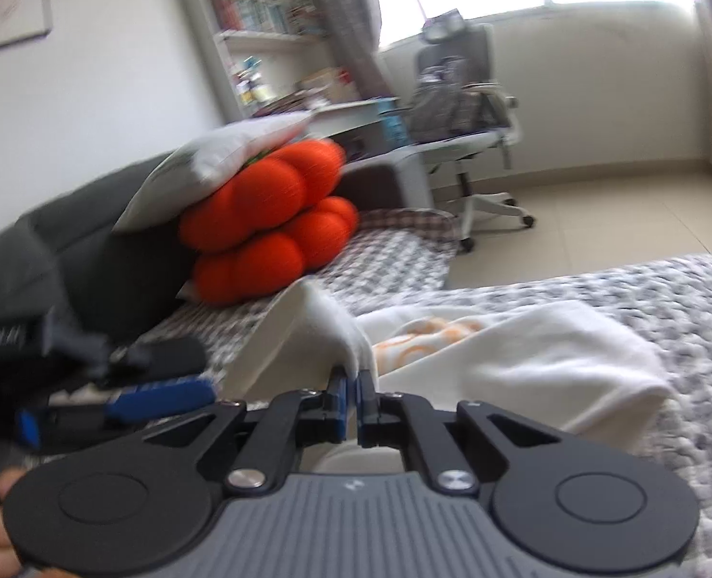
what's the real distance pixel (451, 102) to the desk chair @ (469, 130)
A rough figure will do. 15 cm
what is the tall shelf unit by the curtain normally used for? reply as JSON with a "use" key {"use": "storing books and other items"}
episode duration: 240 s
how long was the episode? 240 s
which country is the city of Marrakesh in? Marrakesh is in Morocco.
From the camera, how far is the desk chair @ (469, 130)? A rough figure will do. 137 cm
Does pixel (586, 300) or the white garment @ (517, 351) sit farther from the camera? pixel (586, 300)
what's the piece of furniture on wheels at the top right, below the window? a desk chair
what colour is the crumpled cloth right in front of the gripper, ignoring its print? white
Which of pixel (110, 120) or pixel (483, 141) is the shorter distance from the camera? pixel (110, 120)
